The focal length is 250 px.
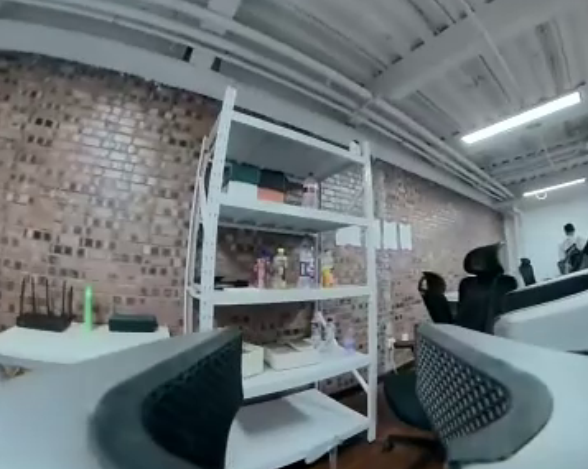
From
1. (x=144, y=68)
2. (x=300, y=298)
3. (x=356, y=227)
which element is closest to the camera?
(x=300, y=298)

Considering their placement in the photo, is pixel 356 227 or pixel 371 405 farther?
pixel 356 227

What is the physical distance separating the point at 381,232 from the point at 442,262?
1.441 metres

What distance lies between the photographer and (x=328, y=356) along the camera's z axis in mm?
1472

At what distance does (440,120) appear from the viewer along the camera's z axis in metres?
2.763

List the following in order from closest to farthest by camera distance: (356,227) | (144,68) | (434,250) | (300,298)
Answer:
(300,298)
(144,68)
(356,227)
(434,250)

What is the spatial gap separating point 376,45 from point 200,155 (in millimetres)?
1813

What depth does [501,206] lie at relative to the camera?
465.8cm

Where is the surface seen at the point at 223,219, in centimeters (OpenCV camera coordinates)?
(-48.2, -9.6, 168.0)

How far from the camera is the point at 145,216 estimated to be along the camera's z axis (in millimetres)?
1555

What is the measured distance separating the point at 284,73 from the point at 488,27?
1716mm

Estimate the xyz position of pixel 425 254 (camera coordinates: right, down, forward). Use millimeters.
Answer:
(1816, 308, 3110)

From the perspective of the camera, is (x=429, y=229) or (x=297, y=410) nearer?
(x=297, y=410)

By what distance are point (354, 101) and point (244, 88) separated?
42.12 inches

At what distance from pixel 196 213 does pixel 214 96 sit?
0.956 meters

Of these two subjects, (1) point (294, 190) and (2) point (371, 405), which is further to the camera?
(1) point (294, 190)

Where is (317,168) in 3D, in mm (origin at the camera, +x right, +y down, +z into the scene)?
(171, -510, 1849)

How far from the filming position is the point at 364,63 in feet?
6.513

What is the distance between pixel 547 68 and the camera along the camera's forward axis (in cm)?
147.1

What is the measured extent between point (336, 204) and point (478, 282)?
4.878 feet

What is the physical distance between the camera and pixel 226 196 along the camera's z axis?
1.155m

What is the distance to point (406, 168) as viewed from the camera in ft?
9.876

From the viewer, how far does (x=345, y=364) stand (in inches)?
53.03
